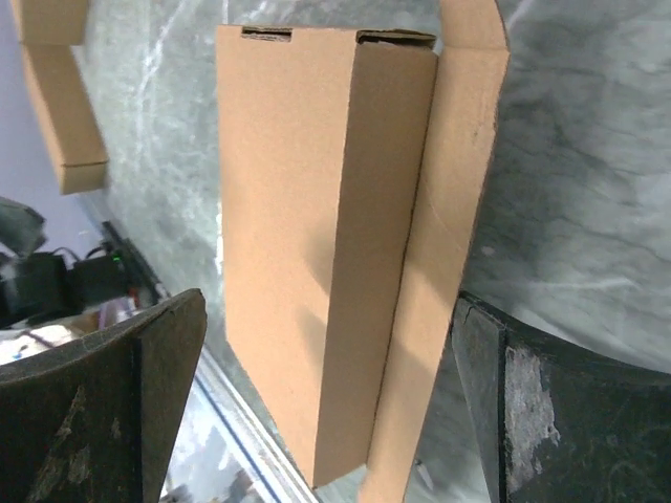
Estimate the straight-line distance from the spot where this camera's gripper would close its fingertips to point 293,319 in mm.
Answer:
40

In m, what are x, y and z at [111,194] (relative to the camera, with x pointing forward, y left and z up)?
(0.571, 0.323, 0.076)

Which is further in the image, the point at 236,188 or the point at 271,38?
the point at 236,188

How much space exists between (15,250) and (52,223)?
0.542 metres

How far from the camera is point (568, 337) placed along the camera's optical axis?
0.465 feet

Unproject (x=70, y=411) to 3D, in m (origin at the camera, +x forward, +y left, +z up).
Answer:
(0.075, 0.050, -0.030)

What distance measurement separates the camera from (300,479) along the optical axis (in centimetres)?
33.0

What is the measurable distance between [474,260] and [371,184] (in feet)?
0.189

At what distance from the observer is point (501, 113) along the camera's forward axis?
14.1cm

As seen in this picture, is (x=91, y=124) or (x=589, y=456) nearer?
(x=589, y=456)

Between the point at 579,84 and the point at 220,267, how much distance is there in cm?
29.4

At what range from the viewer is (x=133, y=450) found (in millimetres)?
97

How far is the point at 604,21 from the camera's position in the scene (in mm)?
114

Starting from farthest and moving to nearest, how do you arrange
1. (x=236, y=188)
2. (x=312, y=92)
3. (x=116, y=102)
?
(x=116, y=102) → (x=236, y=188) → (x=312, y=92)

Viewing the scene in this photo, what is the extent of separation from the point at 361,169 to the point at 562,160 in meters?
0.064

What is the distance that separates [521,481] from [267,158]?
14.1cm

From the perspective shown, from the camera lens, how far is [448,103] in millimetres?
123

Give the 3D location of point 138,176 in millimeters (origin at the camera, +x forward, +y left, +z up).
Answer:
(458, 228, 80)

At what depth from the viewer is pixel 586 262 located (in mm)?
132

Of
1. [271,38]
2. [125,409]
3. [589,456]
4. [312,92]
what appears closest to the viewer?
[589,456]

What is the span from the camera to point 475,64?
0.367 ft

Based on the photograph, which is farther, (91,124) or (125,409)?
(91,124)

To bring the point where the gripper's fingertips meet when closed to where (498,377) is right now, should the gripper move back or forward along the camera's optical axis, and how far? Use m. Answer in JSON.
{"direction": "back", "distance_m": 0.046}

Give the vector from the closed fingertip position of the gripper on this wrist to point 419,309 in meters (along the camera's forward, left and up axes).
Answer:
(0.002, -0.031, -0.006)

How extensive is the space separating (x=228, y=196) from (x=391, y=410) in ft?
0.458

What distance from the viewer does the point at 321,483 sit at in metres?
0.199

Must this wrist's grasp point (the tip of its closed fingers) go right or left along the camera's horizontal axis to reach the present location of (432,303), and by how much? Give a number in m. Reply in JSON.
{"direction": "right", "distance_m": 0.034}
